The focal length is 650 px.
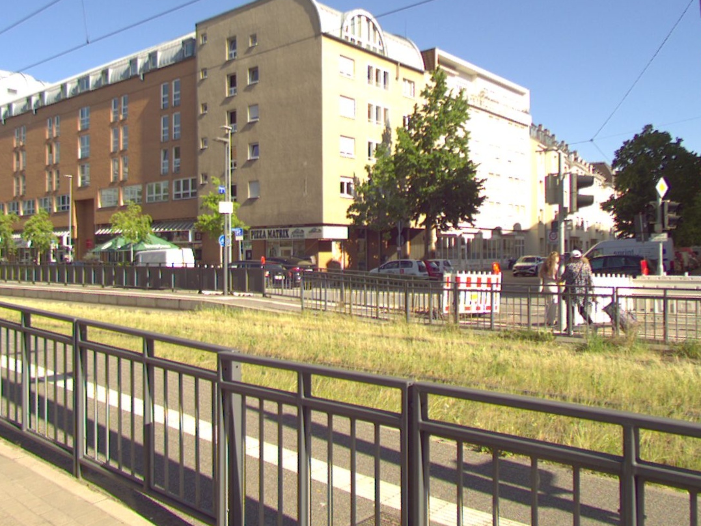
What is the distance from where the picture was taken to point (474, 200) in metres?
44.8

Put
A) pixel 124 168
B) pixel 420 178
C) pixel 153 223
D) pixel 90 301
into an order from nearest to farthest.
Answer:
pixel 90 301
pixel 420 178
pixel 153 223
pixel 124 168

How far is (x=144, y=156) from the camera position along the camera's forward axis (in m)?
55.9

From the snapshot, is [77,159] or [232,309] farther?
[77,159]

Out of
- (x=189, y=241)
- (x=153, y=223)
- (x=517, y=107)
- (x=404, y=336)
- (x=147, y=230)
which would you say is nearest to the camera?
(x=404, y=336)

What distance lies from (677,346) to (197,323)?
9.06 metres

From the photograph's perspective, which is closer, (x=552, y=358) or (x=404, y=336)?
(x=552, y=358)

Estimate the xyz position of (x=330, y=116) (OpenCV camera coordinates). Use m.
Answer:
(-1.41, -9.54, 43.37)

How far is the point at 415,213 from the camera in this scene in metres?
44.8

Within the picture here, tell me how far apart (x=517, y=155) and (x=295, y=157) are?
112ft

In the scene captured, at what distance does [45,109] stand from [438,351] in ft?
222

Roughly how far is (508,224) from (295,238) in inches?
1229

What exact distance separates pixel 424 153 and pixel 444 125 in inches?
91.2

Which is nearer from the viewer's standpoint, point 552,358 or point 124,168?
point 552,358

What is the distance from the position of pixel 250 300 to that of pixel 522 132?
59.4 meters

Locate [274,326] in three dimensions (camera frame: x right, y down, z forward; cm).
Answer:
(-164, 132, 1382)

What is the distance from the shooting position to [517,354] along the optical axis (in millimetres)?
9889

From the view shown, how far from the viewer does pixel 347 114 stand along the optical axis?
45.0m

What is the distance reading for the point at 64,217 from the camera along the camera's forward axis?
64.5m

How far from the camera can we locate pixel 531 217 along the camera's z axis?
72157 millimetres

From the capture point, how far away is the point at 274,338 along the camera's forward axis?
36.1 ft

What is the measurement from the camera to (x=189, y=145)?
5211 cm

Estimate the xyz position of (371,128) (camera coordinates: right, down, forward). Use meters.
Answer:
(1.47, -9.51, 47.16)
